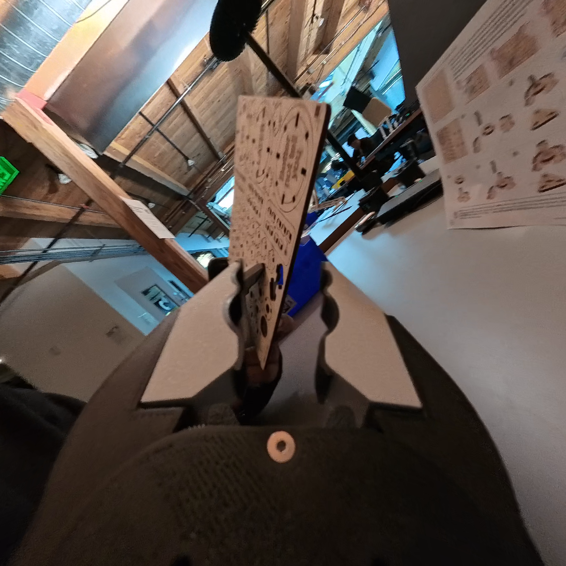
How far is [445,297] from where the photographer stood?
21.6cm

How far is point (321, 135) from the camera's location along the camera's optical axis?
0.107 m

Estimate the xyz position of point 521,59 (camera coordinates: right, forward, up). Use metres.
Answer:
(0.166, 0.165, 0.155)

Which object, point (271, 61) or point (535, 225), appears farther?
point (271, 61)

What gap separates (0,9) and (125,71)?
756 mm

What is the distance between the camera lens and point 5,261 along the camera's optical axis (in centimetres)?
284.6

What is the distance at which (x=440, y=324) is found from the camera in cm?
19.6

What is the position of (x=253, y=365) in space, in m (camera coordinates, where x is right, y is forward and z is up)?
(-0.029, 0.235, -0.081)

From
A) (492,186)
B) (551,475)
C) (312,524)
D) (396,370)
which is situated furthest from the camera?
(492,186)

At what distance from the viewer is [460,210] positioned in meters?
0.275

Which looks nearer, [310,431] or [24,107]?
[310,431]

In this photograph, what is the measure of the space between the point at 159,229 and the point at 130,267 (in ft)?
12.088

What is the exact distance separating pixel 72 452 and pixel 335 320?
8.3cm

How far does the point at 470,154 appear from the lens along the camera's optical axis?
238 mm

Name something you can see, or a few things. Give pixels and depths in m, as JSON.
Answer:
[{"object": "thin laser-cut wooden sheet", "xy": [275, 183], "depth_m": 0.157}, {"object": "instruction sheet", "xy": [496, 128], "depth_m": 0.202}, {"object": "blue bin", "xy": [303, 275], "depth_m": 0.505}, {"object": "grey worktop", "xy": [429, 306], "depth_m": 0.222}]

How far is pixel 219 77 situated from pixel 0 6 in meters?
3.359

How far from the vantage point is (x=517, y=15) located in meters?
0.157

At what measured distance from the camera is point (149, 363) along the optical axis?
0.072 metres
